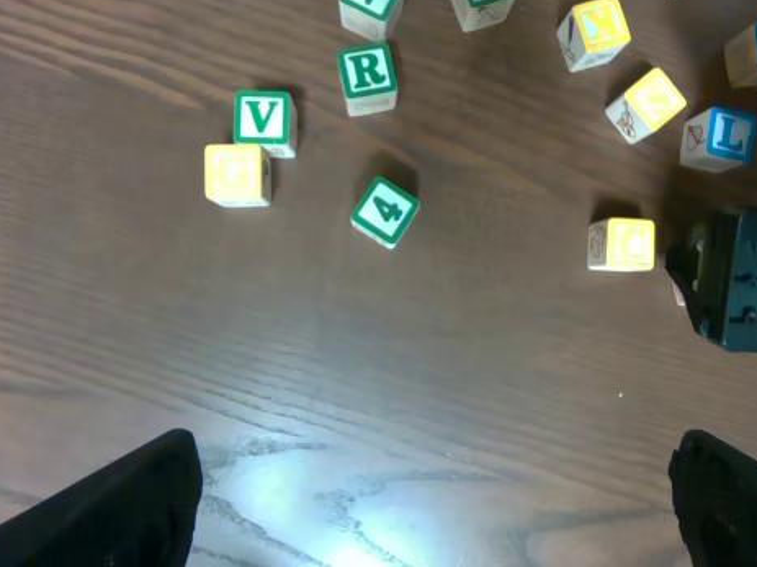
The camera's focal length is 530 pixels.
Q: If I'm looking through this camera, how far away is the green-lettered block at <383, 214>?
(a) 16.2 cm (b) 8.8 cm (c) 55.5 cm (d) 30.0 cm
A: d
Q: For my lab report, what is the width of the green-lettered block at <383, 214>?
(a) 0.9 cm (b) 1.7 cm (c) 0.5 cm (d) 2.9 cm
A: d
